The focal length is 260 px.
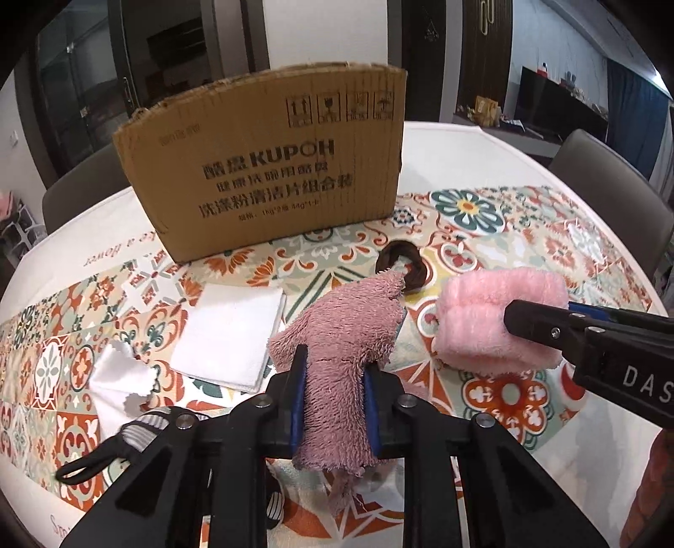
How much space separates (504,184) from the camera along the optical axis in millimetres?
316

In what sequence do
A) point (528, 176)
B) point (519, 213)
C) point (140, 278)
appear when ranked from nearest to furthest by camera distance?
point (140, 278) → point (519, 213) → point (528, 176)

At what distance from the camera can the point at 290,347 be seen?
0.12 m

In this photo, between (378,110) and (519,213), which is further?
(519,213)

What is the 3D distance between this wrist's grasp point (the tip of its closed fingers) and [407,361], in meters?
0.06

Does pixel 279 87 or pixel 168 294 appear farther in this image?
pixel 168 294

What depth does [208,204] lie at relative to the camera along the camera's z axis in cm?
18.9

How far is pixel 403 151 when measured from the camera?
1.235 feet

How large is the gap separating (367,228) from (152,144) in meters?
0.21

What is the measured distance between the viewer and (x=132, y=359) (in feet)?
0.49

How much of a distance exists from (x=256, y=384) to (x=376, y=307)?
9.9 cm

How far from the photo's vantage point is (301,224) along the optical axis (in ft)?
0.77

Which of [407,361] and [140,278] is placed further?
[140,278]

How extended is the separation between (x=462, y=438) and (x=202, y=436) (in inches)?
3.18

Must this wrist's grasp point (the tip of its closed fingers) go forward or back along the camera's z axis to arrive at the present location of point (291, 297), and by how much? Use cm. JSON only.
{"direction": "forward", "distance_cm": 6.9}

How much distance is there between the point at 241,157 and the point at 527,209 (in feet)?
1.15

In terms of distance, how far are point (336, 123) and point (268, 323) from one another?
6.11 inches

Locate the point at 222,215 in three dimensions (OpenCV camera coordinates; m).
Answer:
(-0.095, -0.061, 0.202)

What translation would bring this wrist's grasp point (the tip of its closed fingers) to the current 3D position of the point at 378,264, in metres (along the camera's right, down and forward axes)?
(0.033, -0.052, 0.061)

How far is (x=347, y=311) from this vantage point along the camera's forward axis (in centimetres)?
11.0

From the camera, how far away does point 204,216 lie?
0.20 m

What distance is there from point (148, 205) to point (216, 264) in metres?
0.09

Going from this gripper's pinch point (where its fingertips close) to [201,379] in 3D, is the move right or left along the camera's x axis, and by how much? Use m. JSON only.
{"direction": "left", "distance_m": 0.093}

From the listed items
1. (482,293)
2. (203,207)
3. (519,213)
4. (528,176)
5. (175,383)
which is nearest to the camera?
(482,293)

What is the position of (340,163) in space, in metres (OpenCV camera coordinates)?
(0.005, -0.099, 0.193)

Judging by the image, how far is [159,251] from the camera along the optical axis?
0.826 ft

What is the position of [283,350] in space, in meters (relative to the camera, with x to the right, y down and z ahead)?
(-0.024, 0.030, 0.118)
